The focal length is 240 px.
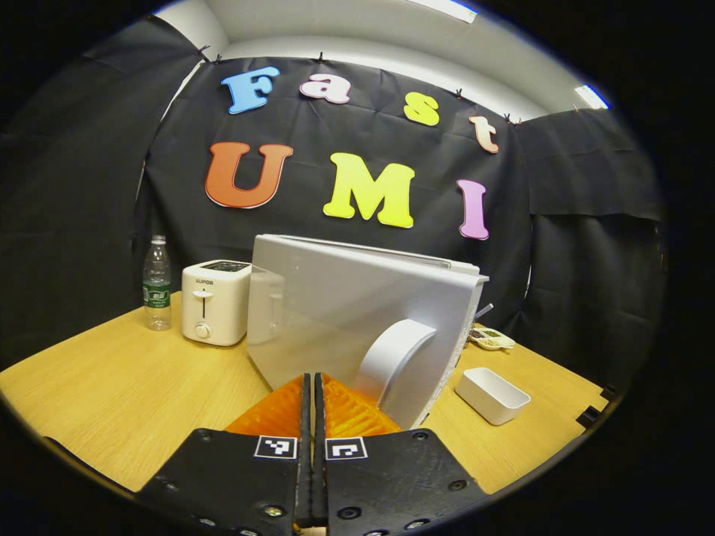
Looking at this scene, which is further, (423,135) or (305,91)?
(423,135)

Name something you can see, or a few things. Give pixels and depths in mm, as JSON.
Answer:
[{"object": "microwave door", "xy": [360, 313], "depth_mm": 160}, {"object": "toaster", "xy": [215, 301], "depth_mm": 350}, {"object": "door handle", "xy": [390, 357], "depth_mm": 116}, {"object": "bottle", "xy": [157, 284], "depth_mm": 325}]

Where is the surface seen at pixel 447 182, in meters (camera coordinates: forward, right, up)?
(0.908, 0.398, 0.409)

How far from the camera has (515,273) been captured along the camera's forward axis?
98.6cm

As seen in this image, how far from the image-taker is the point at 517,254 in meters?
0.982

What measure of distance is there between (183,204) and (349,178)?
0.600m

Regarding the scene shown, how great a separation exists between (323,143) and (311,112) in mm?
180

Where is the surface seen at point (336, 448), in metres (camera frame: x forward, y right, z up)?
(0.062, -0.004, -0.073)

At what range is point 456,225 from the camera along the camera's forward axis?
90.5 centimetres

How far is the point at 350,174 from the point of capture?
82.2 cm

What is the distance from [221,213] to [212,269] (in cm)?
41.6

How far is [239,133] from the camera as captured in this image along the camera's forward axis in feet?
2.212

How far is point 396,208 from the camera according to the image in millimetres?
872

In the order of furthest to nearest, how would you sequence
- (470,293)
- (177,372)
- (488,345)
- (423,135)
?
(423,135)
(488,345)
(177,372)
(470,293)

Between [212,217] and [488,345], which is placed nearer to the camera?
[488,345]

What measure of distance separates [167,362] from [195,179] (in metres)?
0.686

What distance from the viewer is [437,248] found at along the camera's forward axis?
0.896 metres

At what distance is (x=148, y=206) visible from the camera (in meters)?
0.553
